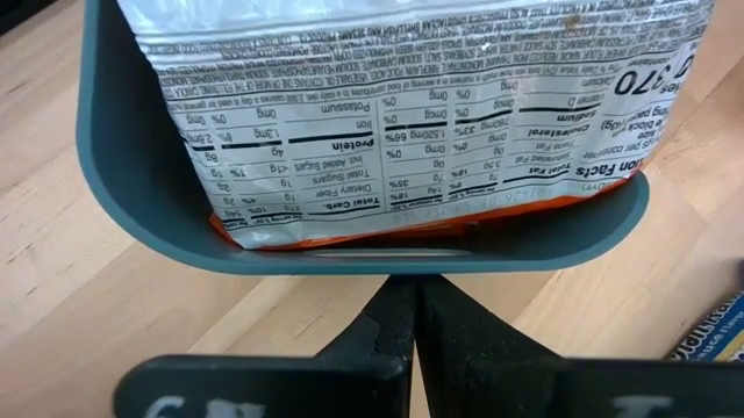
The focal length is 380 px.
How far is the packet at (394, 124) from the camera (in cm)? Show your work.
Real size ≈ 11.2 cm
Edges: (176, 124), (664, 124)
Size in the image = 664 - 176 = 488 px
Depth = focal length × real size / size in the image = 380 × 11.2 / 488 = 8.7 cm
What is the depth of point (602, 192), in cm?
10.5
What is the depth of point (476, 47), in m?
0.074
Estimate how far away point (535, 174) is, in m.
0.096
